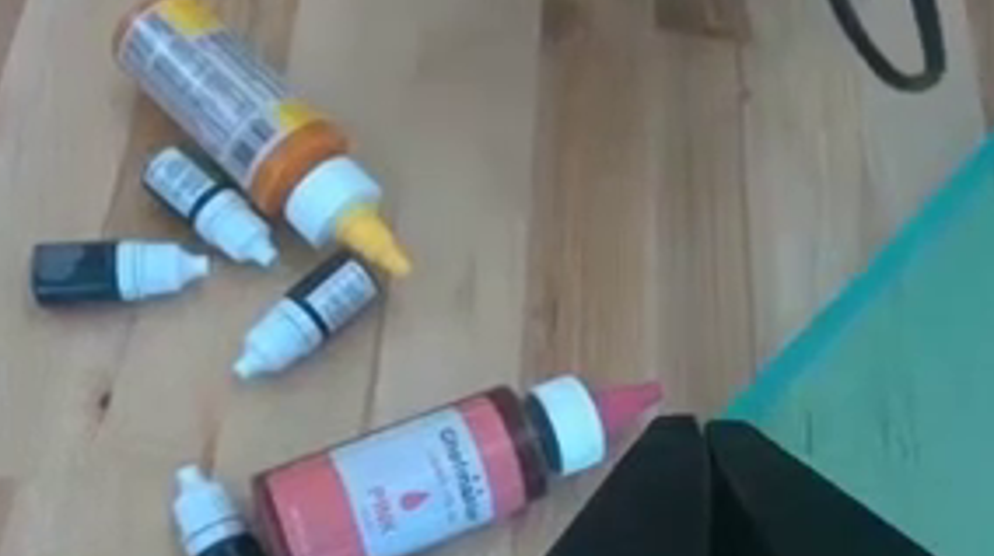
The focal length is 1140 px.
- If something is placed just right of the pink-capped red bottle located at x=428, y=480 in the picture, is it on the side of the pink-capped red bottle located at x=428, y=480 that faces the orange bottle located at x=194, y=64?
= no
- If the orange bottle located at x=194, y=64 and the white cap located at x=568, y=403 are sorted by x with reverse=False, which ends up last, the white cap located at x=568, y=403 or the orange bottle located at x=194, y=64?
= the white cap
